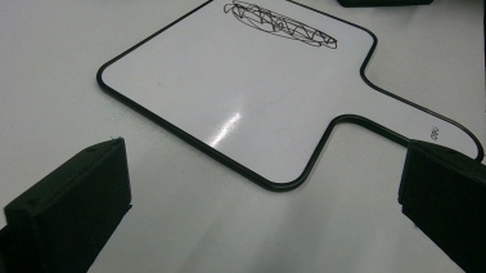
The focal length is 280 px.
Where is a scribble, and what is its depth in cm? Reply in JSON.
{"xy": [266, 21], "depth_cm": 26.6}
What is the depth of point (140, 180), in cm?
15.6
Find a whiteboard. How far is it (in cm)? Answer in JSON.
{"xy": [246, 77], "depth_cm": 21.3}
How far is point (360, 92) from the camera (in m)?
0.215
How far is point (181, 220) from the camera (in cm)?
14.4
